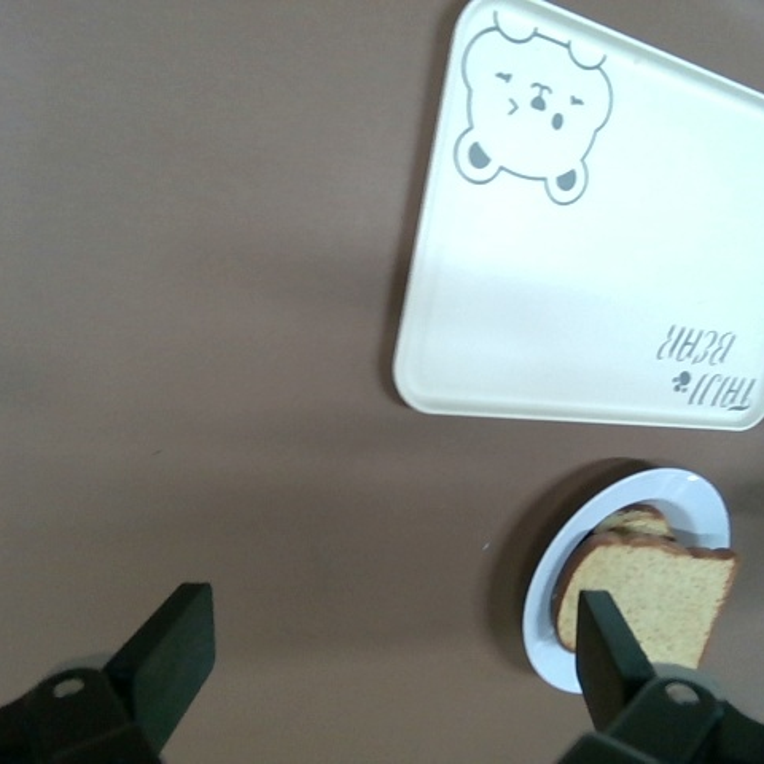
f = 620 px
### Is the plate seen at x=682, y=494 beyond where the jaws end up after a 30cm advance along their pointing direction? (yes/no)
Yes.

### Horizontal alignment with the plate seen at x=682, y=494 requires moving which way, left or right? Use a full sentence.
The plate seen at x=682, y=494 lies to the gripper's right.

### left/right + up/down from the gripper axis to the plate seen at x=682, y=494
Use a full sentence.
Move 22.0cm to the right and 5.9cm down.

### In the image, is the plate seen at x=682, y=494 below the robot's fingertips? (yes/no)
No.

